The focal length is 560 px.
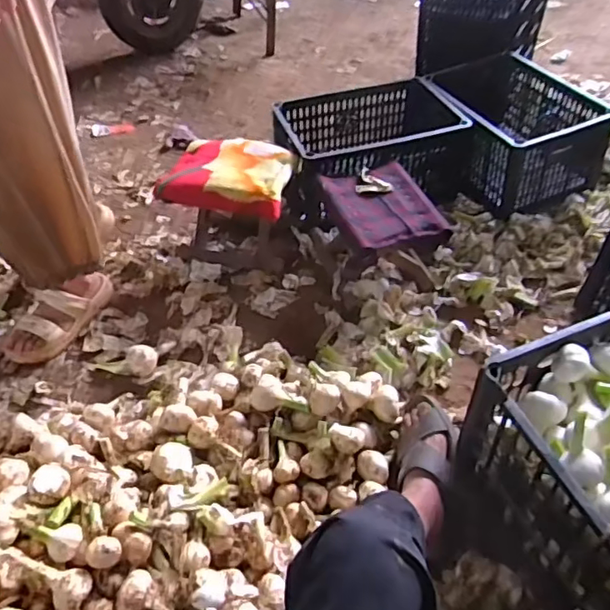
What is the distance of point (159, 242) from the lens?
1.465m

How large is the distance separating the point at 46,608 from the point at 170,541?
0.170 m

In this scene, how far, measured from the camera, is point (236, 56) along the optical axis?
91.41 inches

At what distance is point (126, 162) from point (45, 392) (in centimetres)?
87.2

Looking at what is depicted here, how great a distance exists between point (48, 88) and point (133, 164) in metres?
0.899

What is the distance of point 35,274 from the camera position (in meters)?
1.039

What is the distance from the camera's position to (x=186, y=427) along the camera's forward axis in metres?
0.974

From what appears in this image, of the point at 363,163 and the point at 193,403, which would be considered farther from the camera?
the point at 363,163

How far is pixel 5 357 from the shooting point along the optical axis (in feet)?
3.868

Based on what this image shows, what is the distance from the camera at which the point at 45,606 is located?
72.8 cm

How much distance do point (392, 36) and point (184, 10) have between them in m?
0.871

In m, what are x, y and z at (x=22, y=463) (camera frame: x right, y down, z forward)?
(-0.461, 0.259, 0.912)

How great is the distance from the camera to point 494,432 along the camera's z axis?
85.3 centimetres

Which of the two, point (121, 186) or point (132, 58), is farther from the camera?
point (132, 58)

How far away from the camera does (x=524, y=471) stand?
2.602 ft

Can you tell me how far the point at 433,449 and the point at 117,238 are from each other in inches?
38.52

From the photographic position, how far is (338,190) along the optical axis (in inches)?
49.14

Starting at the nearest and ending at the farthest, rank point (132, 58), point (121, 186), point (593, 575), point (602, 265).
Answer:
point (593, 575) < point (602, 265) < point (121, 186) < point (132, 58)

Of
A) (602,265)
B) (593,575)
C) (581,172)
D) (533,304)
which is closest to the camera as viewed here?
(593,575)

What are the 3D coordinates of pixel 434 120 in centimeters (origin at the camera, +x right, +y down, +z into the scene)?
(35.5, -50.6, 153.4)

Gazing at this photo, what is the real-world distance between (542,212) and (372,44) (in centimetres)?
127.6

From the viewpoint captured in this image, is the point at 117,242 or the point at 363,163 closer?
the point at 363,163

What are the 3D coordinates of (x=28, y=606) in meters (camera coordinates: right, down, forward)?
(-0.359, 0.392, 0.728)
